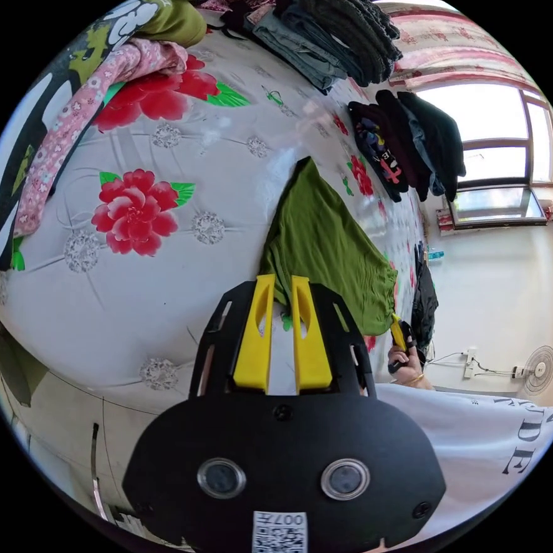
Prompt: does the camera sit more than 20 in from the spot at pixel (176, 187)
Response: No

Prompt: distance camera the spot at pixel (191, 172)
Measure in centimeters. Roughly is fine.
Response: 16 cm

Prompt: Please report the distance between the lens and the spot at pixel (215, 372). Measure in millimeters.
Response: 64 mm

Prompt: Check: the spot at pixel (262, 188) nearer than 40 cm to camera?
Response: Yes

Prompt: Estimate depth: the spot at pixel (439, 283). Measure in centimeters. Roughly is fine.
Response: 170 cm

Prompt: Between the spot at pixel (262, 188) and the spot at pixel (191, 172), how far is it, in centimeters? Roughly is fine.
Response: 10 cm

